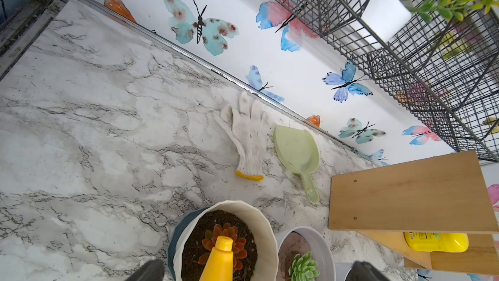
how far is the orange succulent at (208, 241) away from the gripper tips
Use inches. 7.8 inches, roughly.
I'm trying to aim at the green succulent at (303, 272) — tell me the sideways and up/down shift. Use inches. Move 2.9 inches to the right and 8.3 inches down to align with the green succulent at (303, 272).
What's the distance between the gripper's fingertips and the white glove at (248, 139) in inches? Approximately 15.2 inches.
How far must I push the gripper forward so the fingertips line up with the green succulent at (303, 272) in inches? Still 5.8 inches.
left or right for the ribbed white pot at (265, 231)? Right, that's it.
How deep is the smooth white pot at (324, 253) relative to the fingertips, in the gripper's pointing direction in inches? Around 7.5 inches to go.
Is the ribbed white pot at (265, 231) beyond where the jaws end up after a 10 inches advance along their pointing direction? No.
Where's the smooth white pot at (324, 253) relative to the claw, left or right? Right, no doubt.
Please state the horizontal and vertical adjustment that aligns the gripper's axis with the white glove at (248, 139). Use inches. In gripper coordinates, pointing the fingers straight at the white glove at (248, 139) calls for a shift of 0.8 inches to the left and 3.5 inches down.
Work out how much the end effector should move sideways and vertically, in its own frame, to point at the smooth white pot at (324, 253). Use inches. To line the gripper up with the smooth white pot at (324, 253) in its own frame, it should move 4.8 inches to the right and 8.8 inches down.
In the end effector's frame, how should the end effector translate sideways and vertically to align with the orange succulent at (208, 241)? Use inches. The alignment correction needed for the orange succulent at (208, 241) in gripper coordinates is 2.6 inches to the left and 5.2 inches down.
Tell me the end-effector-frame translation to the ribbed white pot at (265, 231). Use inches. The hand-frame displacement from the fingertips to the ribbed white pot at (265, 231) is 0.5 inches to the right, 5.8 inches down and 6.5 inches forward.
